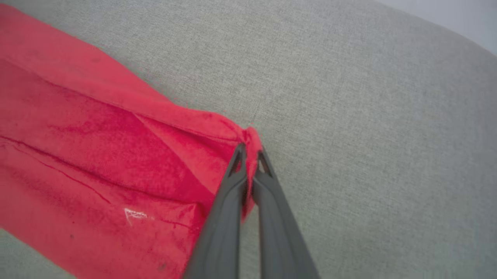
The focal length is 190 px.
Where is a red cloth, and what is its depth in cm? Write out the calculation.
Pixel: (116, 156)
Edges: (42, 253), (134, 75)
Apparent span = √((134 - 42)² + (253 - 75)²) = 200 px
Physical span ≈ 16.6 cm
Depth = focal length · physical span / apparent span = 190 · 16.6 / 200 = 15.8 cm
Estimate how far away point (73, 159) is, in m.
0.159
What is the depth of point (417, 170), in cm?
17.3
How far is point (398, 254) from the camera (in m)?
0.152
